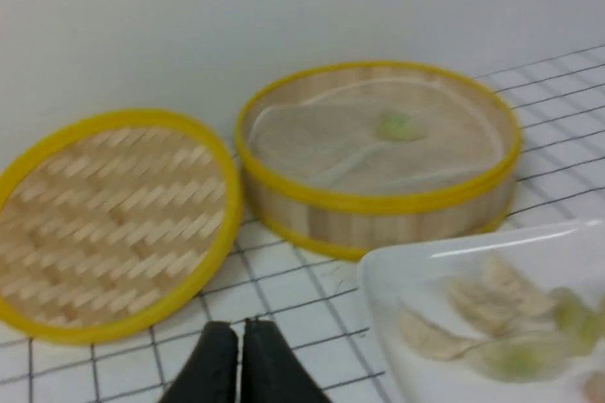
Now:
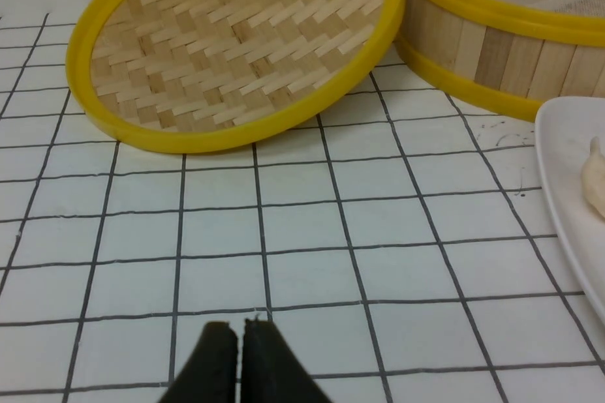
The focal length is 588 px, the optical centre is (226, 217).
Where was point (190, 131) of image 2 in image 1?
[92, 322]
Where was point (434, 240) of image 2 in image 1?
hidden
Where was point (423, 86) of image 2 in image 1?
[274, 240]
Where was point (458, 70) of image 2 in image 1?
[295, 229]
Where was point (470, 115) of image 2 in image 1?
[312, 264]
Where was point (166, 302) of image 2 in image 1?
out of view
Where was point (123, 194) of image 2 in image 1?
[45, 394]
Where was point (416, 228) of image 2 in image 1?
hidden
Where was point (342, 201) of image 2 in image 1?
hidden
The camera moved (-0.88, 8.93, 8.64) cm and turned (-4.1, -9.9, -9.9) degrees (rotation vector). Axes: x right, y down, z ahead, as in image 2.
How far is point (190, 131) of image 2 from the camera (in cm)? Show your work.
In image 1: (92, 322)
Lens distortion: small
Without the rotation = (92, 322) rotated by (4.1, 9.9, 9.9) degrees = (184, 262)
Shift in y = 262 − 131 = 131 px
Pixels from centre = 262 − 217 = 45 px
Depth = (focal length × move down − pixels from centre × move ahead) / shift = (588 × 8.93 − 45 × 8.64) / 131 = (5250.84 − 388.8) / 131 = 4862.04 / 131 = 37.1 cm
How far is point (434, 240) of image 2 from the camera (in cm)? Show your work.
In image 1: hidden, so can't triangulate
Estimated depth ≈ 30.3 cm
